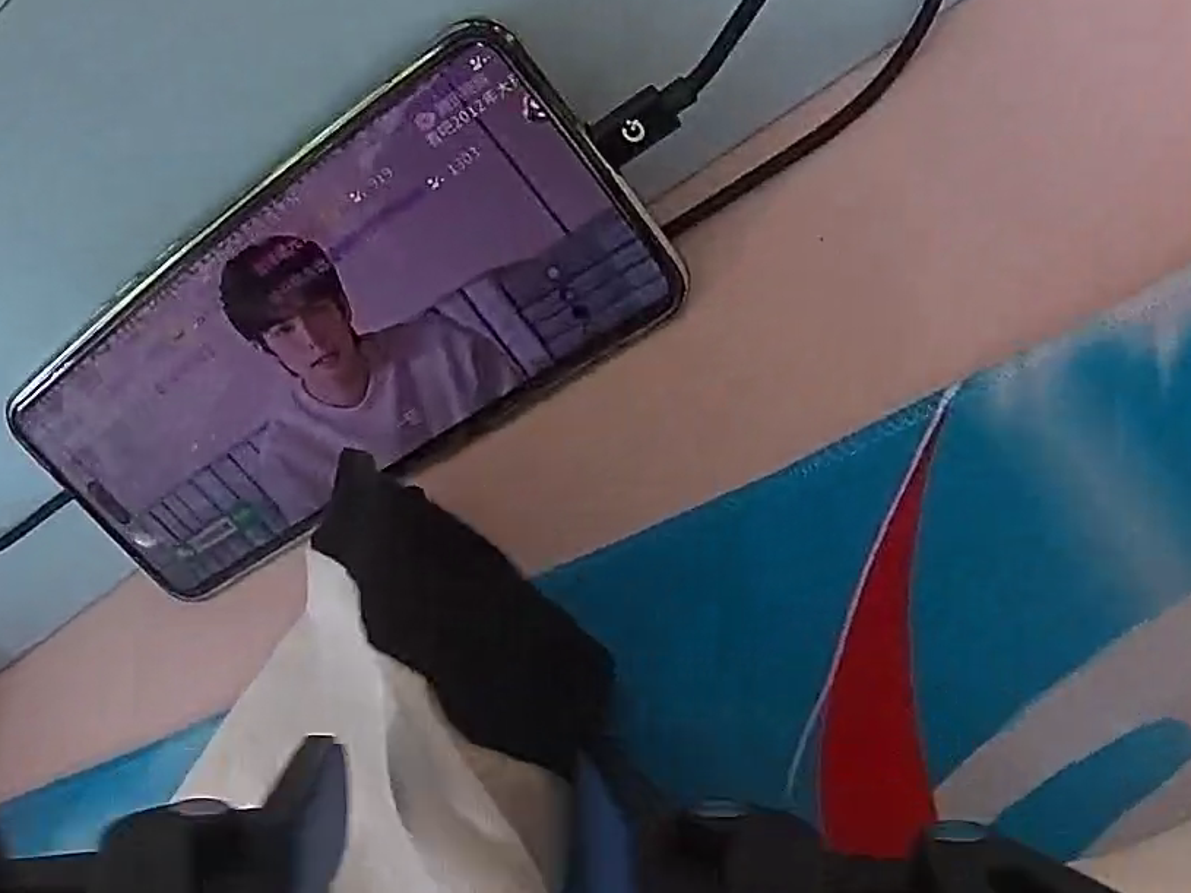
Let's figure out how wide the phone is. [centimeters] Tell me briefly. 7.3 cm wide.
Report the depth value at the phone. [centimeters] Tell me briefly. 22.8 cm.
